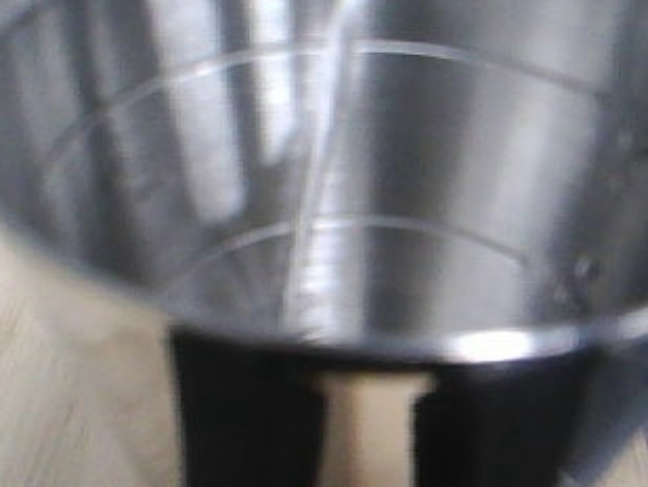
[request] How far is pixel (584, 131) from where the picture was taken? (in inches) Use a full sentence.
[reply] The camera is separated from pixel (584, 131) by 3.0 in.
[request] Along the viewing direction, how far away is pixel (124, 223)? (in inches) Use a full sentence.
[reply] The camera sees pixel (124, 223) at a depth of 2.9 in.
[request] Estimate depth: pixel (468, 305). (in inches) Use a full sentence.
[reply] The estimated depth of pixel (468, 305) from the camera is 3.5 in.
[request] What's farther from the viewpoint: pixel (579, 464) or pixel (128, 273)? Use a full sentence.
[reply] Checking pixel (579, 464) against pixel (128, 273), the farther from the camera turns out to be pixel (128, 273).
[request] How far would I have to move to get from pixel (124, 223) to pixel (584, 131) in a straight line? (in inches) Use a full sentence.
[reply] distance from pixel (124, 223) to pixel (584, 131) is roughly 1.3 in
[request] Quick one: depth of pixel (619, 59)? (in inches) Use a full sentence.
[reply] Seen from the camera, pixel (619, 59) lies at a depth of 2.8 in.
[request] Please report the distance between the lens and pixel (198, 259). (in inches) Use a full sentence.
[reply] The depth of pixel (198, 259) is 3.2 in.
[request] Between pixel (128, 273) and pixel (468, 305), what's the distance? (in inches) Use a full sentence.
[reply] The estimated distance from pixel (468, 305) to pixel (128, 273) is 1.2 in.
